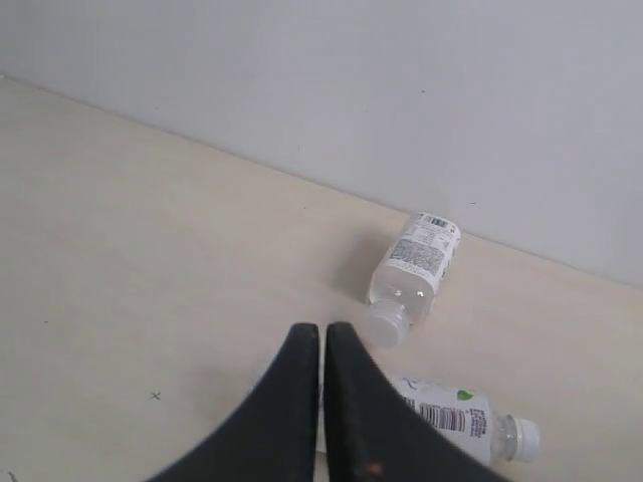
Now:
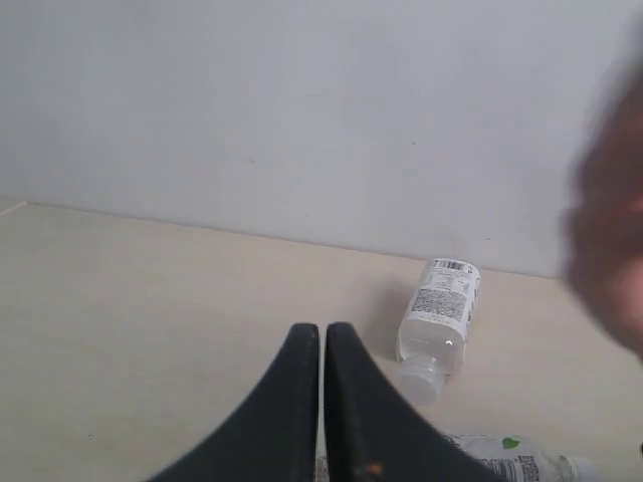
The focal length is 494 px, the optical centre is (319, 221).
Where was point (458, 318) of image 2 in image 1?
[434, 273]
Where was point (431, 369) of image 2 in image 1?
[398, 315]
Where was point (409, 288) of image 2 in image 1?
[389, 236]
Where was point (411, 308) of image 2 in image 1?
[389, 255]
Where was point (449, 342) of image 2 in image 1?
[420, 294]
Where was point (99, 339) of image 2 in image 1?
[67, 234]
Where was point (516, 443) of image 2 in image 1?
[470, 396]
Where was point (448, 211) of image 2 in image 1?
[442, 167]
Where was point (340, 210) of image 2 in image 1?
[333, 147]
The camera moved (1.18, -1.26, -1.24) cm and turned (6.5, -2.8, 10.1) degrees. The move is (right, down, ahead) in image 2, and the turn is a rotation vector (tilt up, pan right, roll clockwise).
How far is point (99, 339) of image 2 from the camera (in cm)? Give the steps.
Match in image 1: (67, 234)
Lens distortion: small
Corrected for the turn = (67, 234) rotated by (-6.5, 2.8, -10.1) degrees = (104, 331)
Shift in y = 331 - 339 = -8 px, too small to triangulate
Depth ≈ 58.1 cm
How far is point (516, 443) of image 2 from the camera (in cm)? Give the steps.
Match in image 1: (470, 396)
Lens distortion: small
Corrected for the turn = (470, 396) rotated by (-6.5, 2.8, -10.1) degrees = (540, 432)
Shift in x = 540 - 516 = 24 px
Pixels from centre = 540 - 319 = 221 px
Depth = (focal length · move right - pixels from centre · move ahead) / shift = (494 · 1.18 - 221 · (-1.24)) / 24 = (582.92 - (-274.04)) / 24 = 856.96 / 24 = 35.7 cm
